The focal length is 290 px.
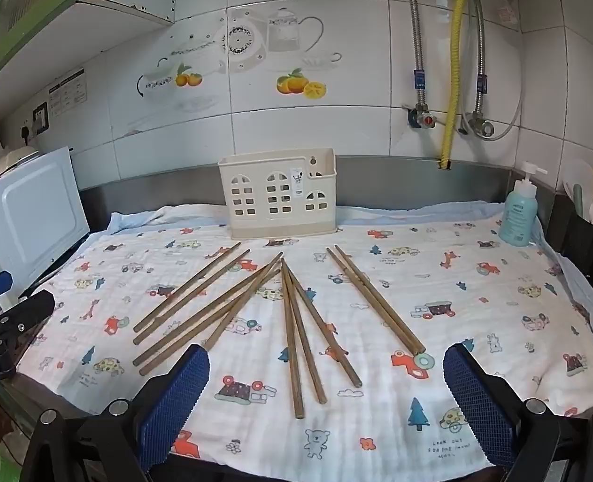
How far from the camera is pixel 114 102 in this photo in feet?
1.82

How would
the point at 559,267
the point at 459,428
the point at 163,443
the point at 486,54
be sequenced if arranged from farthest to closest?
the point at 486,54 > the point at 559,267 > the point at 459,428 > the point at 163,443

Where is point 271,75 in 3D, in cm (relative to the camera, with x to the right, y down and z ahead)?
(-5.8, -34.0, 52.4)

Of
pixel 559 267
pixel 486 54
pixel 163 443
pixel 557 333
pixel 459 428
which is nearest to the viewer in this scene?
pixel 163 443

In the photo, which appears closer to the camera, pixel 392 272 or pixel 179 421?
pixel 179 421

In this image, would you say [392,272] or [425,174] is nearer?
[392,272]

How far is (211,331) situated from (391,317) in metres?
0.21

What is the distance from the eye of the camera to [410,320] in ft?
0.99

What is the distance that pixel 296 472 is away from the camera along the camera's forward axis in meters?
0.17

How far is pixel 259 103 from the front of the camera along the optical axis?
0.55 metres

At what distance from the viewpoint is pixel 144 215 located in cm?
63.5

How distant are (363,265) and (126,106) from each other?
25.55 inches

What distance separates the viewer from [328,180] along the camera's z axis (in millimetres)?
471

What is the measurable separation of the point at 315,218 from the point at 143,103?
19.37 inches

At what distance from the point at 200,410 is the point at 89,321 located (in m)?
0.25

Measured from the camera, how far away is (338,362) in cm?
26.4

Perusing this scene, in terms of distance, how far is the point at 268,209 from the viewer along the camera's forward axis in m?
0.49

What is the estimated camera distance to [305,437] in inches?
7.63

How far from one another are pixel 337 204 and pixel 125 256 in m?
0.46

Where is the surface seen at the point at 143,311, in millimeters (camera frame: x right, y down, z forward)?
(-214, 92, 354)

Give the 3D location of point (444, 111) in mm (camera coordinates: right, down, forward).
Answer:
(308, -286, 518)

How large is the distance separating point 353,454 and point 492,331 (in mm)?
212

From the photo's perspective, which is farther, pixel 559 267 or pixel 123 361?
pixel 559 267
